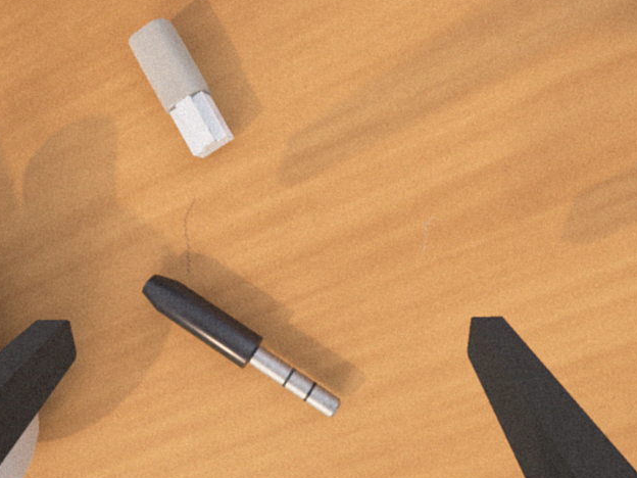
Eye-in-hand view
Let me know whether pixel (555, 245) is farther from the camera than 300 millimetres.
no
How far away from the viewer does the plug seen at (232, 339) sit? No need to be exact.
143 millimetres.
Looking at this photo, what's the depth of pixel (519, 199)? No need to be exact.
The depth is 137 millimetres.
